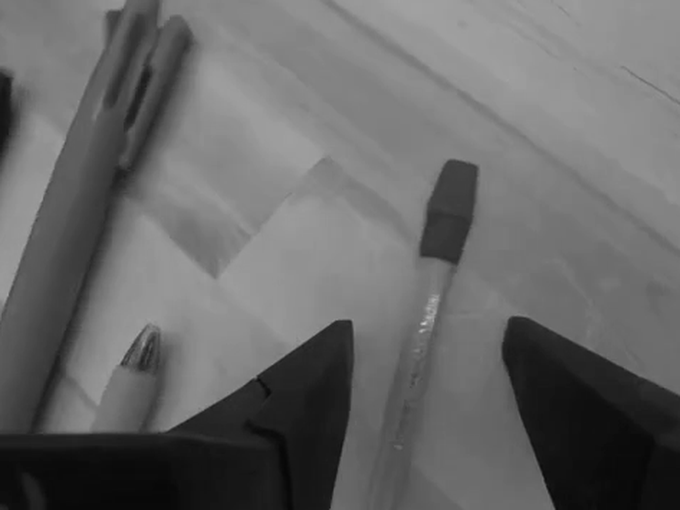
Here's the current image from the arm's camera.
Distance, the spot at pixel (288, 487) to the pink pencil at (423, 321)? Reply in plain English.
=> Estimated: 5.0 cm.
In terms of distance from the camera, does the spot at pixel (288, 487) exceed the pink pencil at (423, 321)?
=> No.
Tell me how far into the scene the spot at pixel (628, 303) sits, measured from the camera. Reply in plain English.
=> Estimated at 9.5 cm.
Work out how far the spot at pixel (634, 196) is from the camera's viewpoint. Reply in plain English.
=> It's roughly 9.9 cm from the lens.
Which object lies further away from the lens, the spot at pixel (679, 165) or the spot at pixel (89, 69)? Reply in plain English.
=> The spot at pixel (89, 69), it's more distant.
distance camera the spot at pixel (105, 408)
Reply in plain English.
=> Depth: 11.1 cm.
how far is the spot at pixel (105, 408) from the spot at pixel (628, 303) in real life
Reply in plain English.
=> The distance is about 11.9 cm.
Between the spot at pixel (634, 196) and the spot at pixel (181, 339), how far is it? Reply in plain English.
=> roughly 10.8 cm
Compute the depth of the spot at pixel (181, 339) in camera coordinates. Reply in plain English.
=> Close to 11.3 cm.
